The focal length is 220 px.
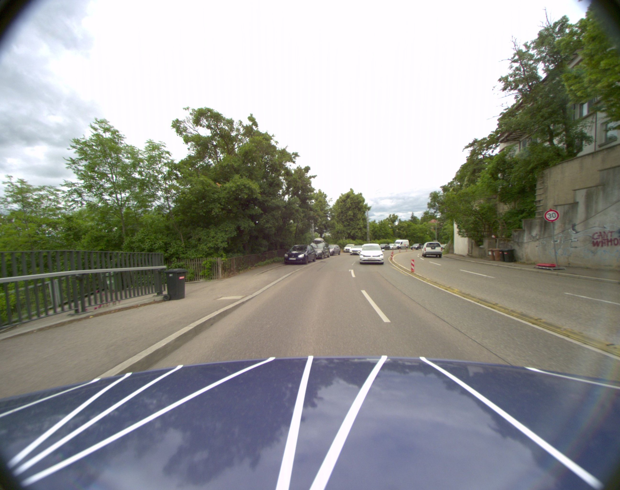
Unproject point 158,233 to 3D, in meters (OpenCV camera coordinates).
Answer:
(-7.73, -0.72, 11.01)

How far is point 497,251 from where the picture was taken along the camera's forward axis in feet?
53.1

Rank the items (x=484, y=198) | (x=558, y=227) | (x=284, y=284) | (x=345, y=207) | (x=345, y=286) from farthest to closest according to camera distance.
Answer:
(x=345, y=207)
(x=484, y=198)
(x=558, y=227)
(x=284, y=284)
(x=345, y=286)

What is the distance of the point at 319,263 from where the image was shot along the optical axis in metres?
18.6

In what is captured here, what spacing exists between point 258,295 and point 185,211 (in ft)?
19.7

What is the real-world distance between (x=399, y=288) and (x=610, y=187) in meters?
10.3

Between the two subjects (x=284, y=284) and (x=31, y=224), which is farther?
(x=31, y=224)

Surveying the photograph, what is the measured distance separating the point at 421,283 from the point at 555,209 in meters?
9.59

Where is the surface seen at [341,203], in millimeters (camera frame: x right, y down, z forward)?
(6989, -10090, 50101)

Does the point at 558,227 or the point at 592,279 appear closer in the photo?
the point at 592,279

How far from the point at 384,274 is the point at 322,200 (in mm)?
25325

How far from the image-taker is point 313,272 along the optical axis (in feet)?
43.5

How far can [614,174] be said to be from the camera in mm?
9117

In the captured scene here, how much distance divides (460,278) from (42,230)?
824 inches

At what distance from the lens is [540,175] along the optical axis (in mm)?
14418

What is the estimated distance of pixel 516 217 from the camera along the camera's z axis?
17507 mm

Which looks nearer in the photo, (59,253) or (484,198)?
(59,253)

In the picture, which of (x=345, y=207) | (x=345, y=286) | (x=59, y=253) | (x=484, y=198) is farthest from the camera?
(x=345, y=207)

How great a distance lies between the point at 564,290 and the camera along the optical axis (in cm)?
748

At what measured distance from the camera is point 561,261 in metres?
11.5

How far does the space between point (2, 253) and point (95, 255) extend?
104 inches

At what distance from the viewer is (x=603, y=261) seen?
31.5 ft

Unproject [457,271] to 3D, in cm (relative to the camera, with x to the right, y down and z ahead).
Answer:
(878, 142, 1307)
